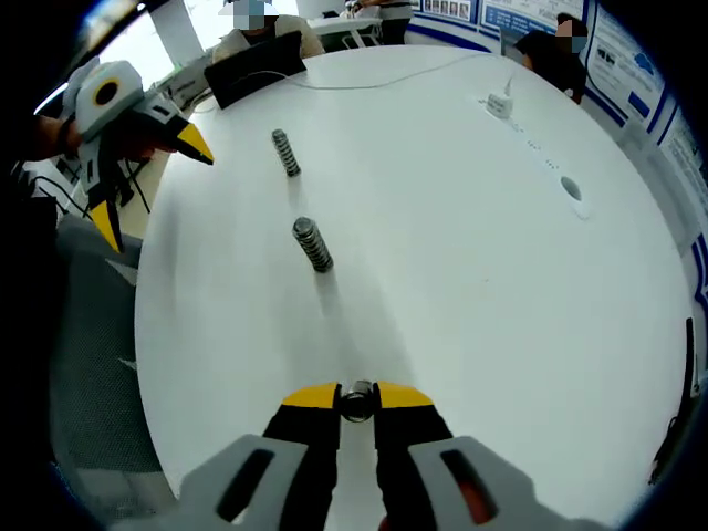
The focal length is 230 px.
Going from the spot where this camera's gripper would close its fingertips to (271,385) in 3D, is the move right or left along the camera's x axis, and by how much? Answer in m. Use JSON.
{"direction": "left", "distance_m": 0.069}

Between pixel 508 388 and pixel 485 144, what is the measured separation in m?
0.28

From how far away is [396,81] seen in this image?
0.32 metres

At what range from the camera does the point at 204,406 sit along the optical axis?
0.480 feet

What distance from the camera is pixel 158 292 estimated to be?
194 mm

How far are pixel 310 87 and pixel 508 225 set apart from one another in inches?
16.47

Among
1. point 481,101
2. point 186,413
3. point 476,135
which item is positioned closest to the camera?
point 186,413

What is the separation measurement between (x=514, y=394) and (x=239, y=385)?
21.7cm

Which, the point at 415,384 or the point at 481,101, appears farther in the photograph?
the point at 481,101

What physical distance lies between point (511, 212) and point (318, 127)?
0.26m

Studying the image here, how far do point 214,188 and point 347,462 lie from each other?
12.81 inches

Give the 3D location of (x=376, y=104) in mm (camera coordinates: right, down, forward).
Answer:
(27, -253, 280)

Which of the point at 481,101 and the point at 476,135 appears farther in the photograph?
the point at 481,101

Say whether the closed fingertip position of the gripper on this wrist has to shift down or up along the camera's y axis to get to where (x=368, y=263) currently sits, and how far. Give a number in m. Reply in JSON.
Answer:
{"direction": "up", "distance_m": 0.070}

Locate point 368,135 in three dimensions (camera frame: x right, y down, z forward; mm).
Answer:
(13, -169, 248)

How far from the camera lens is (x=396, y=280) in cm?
17.6

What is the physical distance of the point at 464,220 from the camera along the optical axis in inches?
7.52

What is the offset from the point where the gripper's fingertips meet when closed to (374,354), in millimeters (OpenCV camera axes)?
(7, -5, 31)

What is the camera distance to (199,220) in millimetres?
225

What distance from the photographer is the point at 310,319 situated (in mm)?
170

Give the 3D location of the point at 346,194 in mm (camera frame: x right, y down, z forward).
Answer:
(-11, -76, 213)

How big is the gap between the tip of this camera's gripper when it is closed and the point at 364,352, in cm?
3.3

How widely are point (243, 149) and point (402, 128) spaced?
0.22 meters

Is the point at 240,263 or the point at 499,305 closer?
the point at 499,305

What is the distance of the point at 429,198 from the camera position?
203 millimetres

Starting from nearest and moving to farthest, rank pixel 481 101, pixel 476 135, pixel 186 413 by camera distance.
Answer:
1. pixel 186 413
2. pixel 476 135
3. pixel 481 101

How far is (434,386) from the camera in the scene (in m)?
0.14
